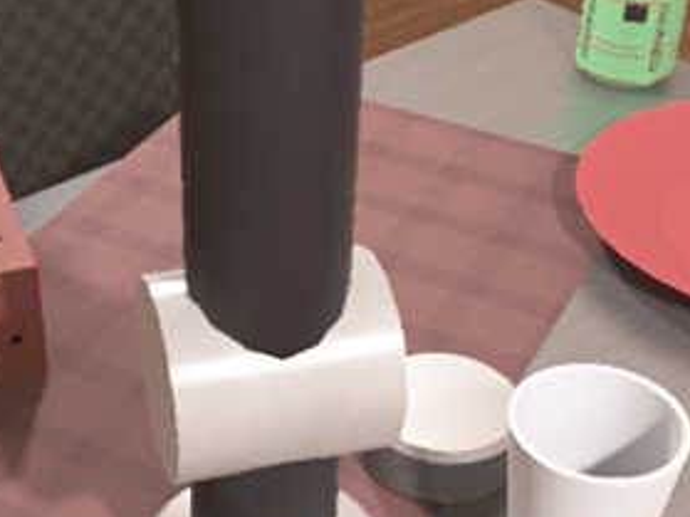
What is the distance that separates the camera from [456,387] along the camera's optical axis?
744 mm

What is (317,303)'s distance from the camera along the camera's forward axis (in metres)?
0.532

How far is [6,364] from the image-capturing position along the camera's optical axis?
0.774m

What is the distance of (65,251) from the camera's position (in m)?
0.891

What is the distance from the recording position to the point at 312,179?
0.500 m

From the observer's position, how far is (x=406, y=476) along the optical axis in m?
0.714

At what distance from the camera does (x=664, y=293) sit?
88.2cm

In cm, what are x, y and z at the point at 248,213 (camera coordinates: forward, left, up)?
(50.2, 3.4, 1.6)

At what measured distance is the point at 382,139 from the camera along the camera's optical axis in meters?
1.021
